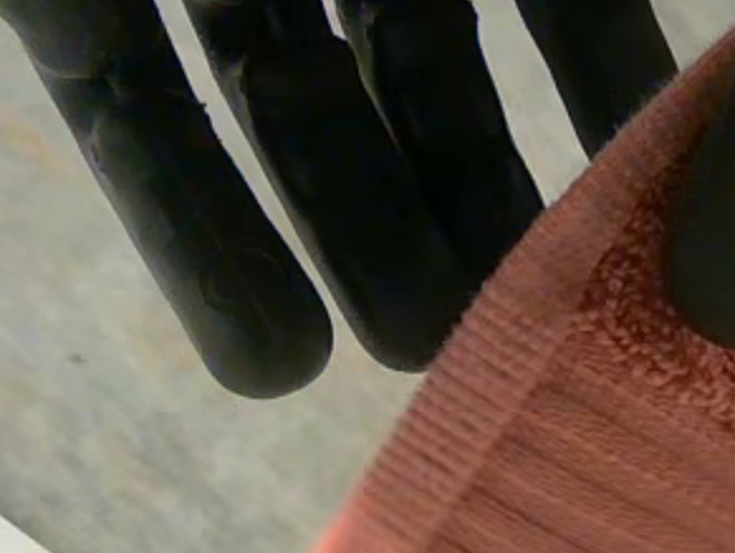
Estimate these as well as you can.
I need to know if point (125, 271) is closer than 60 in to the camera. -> yes
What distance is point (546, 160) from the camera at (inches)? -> 29.7
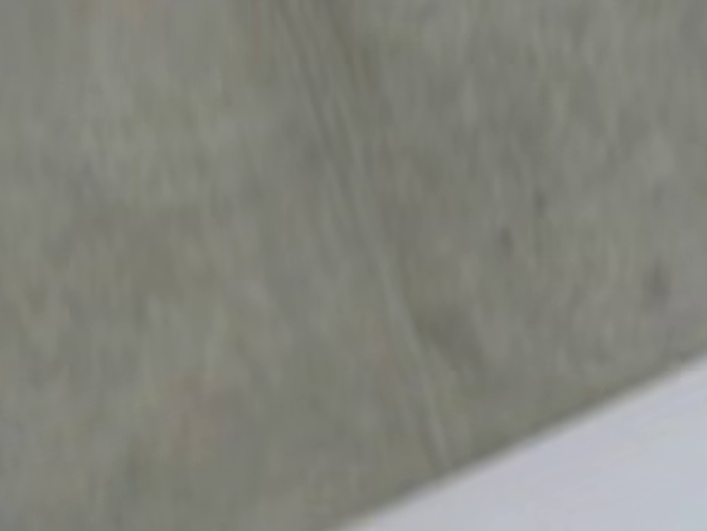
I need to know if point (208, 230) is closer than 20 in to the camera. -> no
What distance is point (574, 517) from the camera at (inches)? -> 23.4
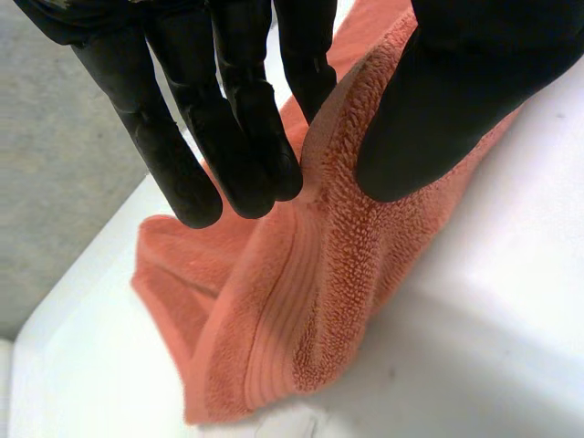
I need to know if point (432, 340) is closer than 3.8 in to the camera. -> no
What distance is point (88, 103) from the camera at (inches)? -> 22.9
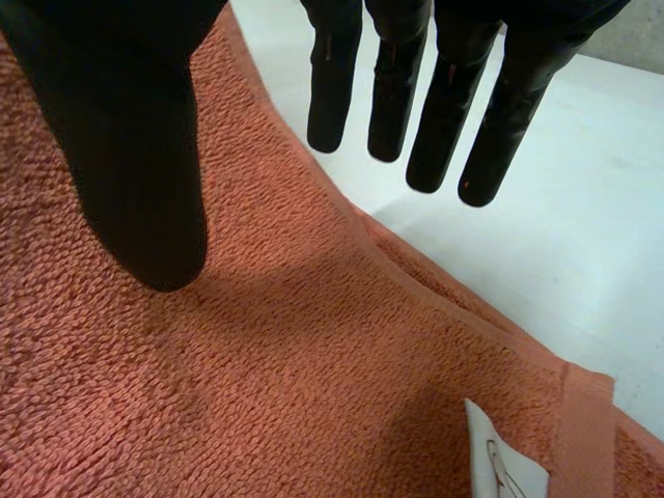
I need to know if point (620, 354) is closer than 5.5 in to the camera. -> no
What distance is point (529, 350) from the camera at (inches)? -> 7.3
